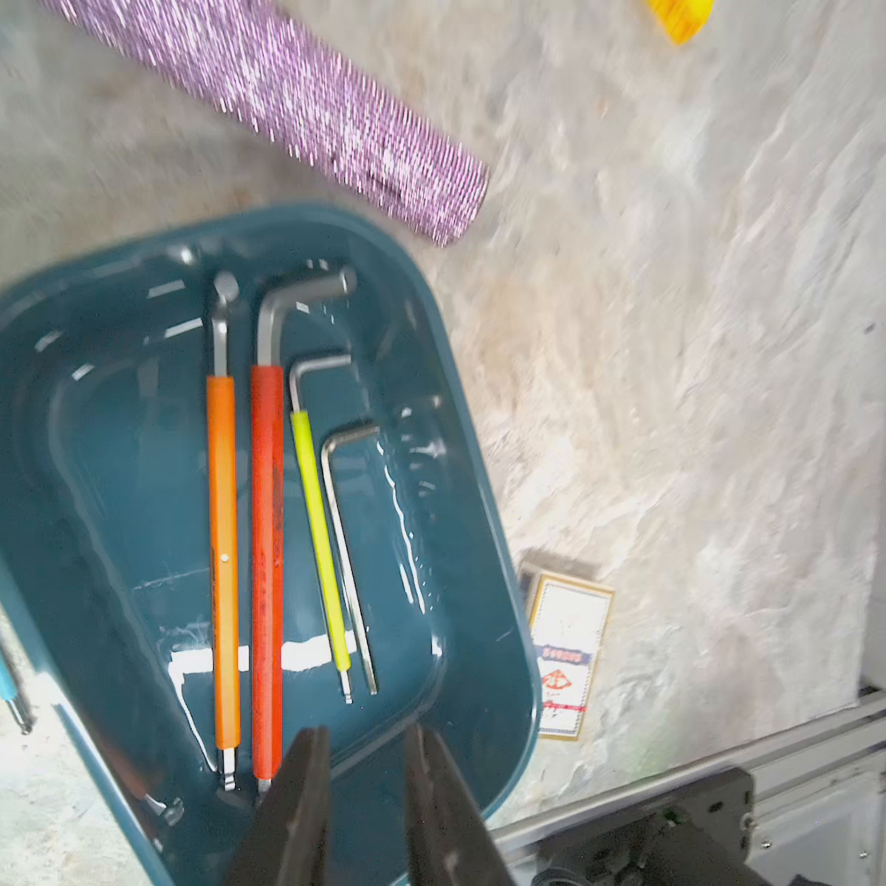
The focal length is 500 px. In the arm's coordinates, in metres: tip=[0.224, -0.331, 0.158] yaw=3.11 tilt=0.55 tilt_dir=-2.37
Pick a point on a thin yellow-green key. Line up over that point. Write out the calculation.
Thin yellow-green key: pixel (320, 536)
Spot straight below the gripper: (257, 548)
Offset right in the image: about 0.030 m
Offset up in the image: about 0.002 m
Image right, in the arm's axes = (cos(yaw), sin(yaw)) = (cos(3.11), sin(3.11)) = (-1.000, 0.032)
Image up, in the arm's axes = (-sin(yaw), cos(yaw)) = (-0.032, -1.000)
Move = offset right * image right + offset up * image up = 0.030 * (-1.000, 0.032) + 0.002 * (-0.032, -1.000) = (-0.030, -0.001) m
Goal = tip + move = (0.224, -0.331) + (-0.030, -0.001) = (0.194, -0.332) m
Length of the move = sqrt((-0.030)^2 + (-0.001)^2) = 0.030 m
Lined up already (within 0.02 m)? 0.030 >= 0.02, so no
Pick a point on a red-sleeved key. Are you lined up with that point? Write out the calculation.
Red-sleeved key: pixel (266, 567)
Spot straight below the gripper: (257, 548)
Offset right in the image: about 0.003 m
Offset up in the image: about -0.008 m
Image right, in the arm's axes = (cos(yaw), sin(yaw)) = (cos(3.11), sin(3.11)) = (-1.000, 0.032)
Image up, in the arm's axes = (-sin(yaw), cos(yaw)) = (-0.032, -1.000)
Move = offset right * image right + offset up * image up = 0.003 * (-1.000, 0.032) + (-0.008) * (-0.032, -1.000) = (-0.003, 0.008) m
Goal = tip + move = (0.224, -0.331) + (-0.003, 0.008) = (0.221, -0.323) m
Length of the move = sqrt((-0.003)^2 + 0.008^2) = 0.009 m
Lined up (within 0.02 m)? 0.009 < 0.02, so yes
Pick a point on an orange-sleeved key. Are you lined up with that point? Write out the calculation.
Orange-sleeved key: pixel (222, 567)
Spot straight below the gripper: (257, 548)
Offset right in the image: about -0.016 m
Offset up in the image: about -0.007 m
Image right, in the arm's axes = (cos(yaw), sin(yaw)) = (cos(3.11), sin(3.11)) = (-1.000, 0.032)
Image up, in the arm's axes = (-sin(yaw), cos(yaw)) = (-0.032, -1.000)
Move = offset right * image right + offset up * image up = -0.016 * (-1.000, 0.032) + (-0.007) * (-0.032, -1.000) = (0.016, 0.006) m
Goal = tip + move = (0.224, -0.331) + (0.016, 0.006) = (0.240, -0.325) m
Length of the move = sqrt(0.016^2 + 0.006^2) = 0.017 m
Lined up (within 0.02 m)? 0.017 < 0.02, so yes
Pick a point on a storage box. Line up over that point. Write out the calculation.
Storage box: pixel (112, 459)
Spot straight below the gripper: (257, 548)
Offset right in the image: about -0.057 m
Offset up in the image: about 0.039 m
Image right, in the arm's axes = (cos(yaw), sin(yaw)) = (cos(3.11), sin(3.11)) = (-1.000, 0.032)
Image up, in the arm's axes = (-sin(yaw), cos(yaw)) = (-0.032, -1.000)
Move = offset right * image right + offset up * image up = -0.057 * (-1.000, 0.032) + 0.039 * (-0.032, -1.000) = (0.056, -0.041) m
Goal = tip + move = (0.224, -0.331) + (0.056, -0.041) = (0.280, -0.372) m
Length of the move = sqrt(0.056^2 + (-0.041)^2) = 0.069 m
Lined up already (within 0.02 m)? 0.069 >= 0.02, so no
